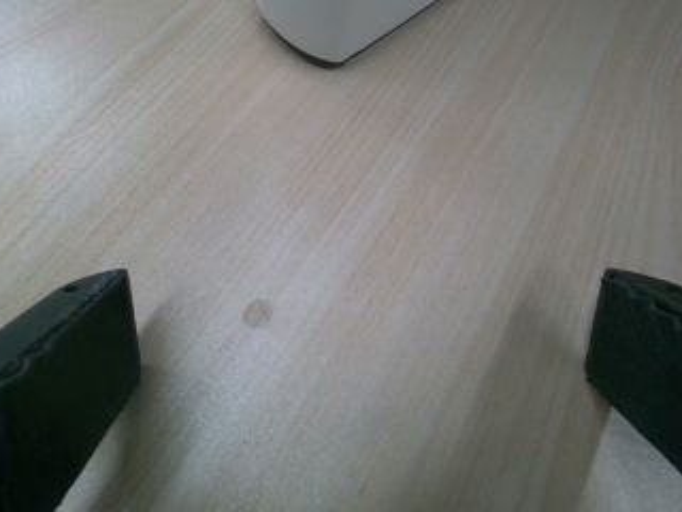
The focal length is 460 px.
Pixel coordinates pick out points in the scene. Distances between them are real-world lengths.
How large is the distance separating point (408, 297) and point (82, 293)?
0.07 m

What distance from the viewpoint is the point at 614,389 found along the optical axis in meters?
0.08

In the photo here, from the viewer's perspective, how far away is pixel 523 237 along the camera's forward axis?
0.11m

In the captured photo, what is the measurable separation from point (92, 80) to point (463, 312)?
4.69 inches

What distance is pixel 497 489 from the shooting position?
0.09 m

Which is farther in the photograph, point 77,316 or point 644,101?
point 644,101

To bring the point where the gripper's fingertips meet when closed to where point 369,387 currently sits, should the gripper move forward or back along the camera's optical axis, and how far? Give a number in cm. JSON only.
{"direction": "back", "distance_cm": 2.0}

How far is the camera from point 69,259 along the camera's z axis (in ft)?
0.34

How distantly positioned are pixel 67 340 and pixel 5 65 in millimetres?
111

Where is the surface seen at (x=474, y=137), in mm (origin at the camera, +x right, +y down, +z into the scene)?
(35, -32, 126)

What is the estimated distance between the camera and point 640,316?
0.241 ft

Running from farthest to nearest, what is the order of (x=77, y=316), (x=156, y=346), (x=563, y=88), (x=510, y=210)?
(x=563, y=88) > (x=510, y=210) > (x=156, y=346) > (x=77, y=316)

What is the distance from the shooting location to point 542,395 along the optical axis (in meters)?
0.10

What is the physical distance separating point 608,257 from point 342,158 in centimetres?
6.8

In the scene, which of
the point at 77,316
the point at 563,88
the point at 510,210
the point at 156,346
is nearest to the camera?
the point at 77,316

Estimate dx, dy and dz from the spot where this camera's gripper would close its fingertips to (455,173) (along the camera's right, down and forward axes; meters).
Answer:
(0.026, -0.028, 0.006)

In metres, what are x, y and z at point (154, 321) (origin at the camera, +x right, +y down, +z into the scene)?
(-0.040, 0.014, 0.098)

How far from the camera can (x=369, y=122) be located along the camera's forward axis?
126 millimetres

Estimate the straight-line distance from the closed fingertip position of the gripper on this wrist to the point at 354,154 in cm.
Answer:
3.5

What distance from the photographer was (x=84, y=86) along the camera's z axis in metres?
0.13

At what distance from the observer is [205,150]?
11.9 centimetres

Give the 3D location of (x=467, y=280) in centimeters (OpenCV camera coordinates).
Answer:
(2.9, 0.6, 10.6)

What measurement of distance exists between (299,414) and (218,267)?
0.04m

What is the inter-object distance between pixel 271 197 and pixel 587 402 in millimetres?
82

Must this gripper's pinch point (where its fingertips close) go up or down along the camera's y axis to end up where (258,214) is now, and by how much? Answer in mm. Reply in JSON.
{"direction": "up", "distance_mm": 18}

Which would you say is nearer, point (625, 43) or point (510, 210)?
point (510, 210)

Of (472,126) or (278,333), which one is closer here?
(278,333)
